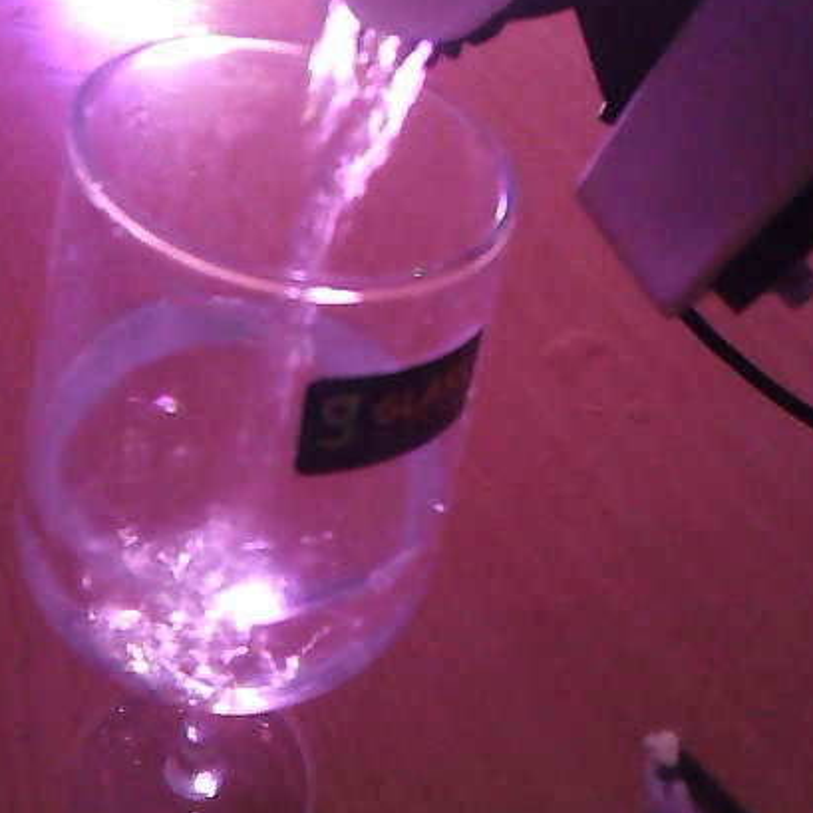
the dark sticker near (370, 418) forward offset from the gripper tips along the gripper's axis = 29 millimetres
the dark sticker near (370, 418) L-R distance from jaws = right by 8 millimetres
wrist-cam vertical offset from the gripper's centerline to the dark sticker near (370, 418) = up by 23 millimetres
